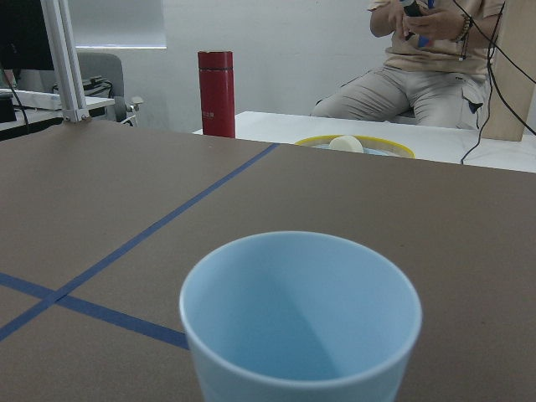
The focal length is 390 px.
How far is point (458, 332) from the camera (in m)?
0.23
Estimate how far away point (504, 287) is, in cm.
26.6
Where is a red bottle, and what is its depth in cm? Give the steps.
Position in the image: (216, 79)
Edge pixels: (200, 95), (233, 93)
Size in the image = sqrt((233 - 200)^2 + (95 - 93)^2) = 33 px
Physical size ≈ 6.0 cm
Distance = focal length * physical size / size in the image = 390 * 6.0 / 33 = 70.9 cm
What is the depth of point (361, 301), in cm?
15.5
